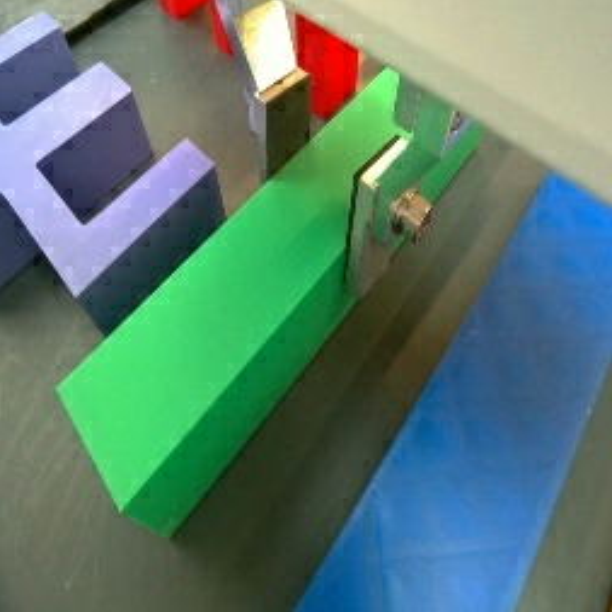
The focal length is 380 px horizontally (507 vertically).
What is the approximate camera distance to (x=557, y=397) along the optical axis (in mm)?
105

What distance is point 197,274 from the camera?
13.5 cm

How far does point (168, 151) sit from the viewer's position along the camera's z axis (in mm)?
207

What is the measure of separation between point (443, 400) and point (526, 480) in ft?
0.079

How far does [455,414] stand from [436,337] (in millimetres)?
55

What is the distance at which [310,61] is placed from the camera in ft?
0.653

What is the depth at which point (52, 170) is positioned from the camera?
0.551 feet

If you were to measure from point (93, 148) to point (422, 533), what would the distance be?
0.185 meters

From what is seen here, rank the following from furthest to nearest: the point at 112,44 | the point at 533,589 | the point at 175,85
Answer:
1. the point at 112,44
2. the point at 175,85
3. the point at 533,589

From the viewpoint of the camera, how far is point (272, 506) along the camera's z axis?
0.130 meters

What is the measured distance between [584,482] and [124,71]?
287 mm

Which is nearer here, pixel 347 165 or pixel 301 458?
pixel 301 458

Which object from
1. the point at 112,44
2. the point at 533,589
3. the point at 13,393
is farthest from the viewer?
the point at 112,44

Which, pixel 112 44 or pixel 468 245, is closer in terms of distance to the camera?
pixel 468 245

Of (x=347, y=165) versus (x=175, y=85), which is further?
(x=175, y=85)

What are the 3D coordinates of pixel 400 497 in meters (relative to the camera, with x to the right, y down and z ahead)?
(0.024, 0.036, 0.095)

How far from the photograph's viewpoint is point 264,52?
0.461 ft

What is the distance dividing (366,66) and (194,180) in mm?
137

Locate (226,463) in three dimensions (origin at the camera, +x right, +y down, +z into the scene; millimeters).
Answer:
(-28, 42, 133)

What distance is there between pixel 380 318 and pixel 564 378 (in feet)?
0.223

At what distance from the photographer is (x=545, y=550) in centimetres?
12.3

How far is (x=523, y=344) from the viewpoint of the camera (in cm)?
11.2

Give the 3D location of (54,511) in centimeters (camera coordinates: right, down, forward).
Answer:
(-8.9, 5.4, 13.0)
